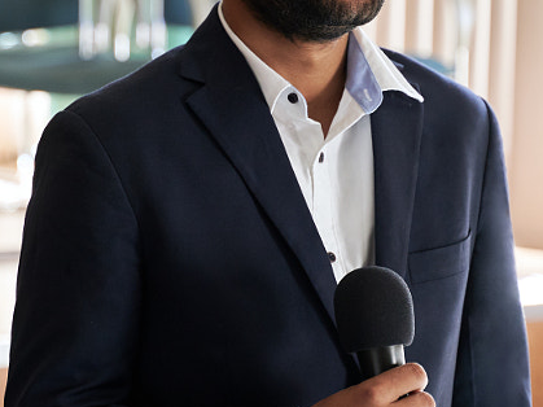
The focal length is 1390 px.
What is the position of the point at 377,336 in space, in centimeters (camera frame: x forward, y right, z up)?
(100, 7, -9)

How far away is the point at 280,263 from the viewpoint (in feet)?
3.68

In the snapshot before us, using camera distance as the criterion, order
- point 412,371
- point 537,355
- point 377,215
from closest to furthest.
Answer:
point 412,371 → point 377,215 → point 537,355

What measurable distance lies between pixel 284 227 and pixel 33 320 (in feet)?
0.70

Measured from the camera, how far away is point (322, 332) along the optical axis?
1133 mm

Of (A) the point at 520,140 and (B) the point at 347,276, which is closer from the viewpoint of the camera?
(B) the point at 347,276

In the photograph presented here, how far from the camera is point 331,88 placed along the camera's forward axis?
1234 millimetres

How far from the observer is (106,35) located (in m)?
3.84

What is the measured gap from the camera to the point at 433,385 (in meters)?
1.21

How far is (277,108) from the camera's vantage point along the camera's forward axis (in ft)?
3.90

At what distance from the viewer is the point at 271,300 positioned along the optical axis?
112 centimetres

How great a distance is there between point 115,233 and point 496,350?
40cm

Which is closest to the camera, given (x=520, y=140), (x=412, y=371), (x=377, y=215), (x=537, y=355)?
(x=412, y=371)

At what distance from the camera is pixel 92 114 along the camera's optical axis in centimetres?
112

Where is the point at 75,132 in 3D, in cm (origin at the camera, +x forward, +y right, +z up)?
(111, -16, 6)

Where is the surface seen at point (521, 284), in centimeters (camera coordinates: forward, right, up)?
(326, 57, -18)

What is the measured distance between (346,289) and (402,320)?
0.15ft

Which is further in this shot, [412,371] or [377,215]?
[377,215]

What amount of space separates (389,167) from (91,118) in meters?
0.26

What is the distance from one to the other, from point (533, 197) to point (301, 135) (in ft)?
8.78

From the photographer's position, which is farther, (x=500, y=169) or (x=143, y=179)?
(x=500, y=169)

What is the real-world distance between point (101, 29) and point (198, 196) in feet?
8.95

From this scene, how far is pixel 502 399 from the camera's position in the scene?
130 centimetres
